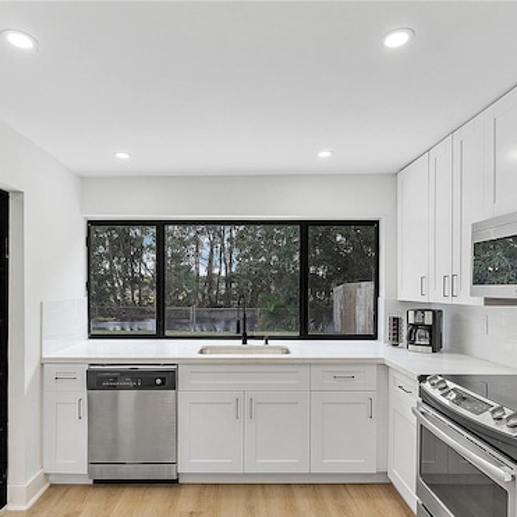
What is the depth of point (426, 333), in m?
3.455
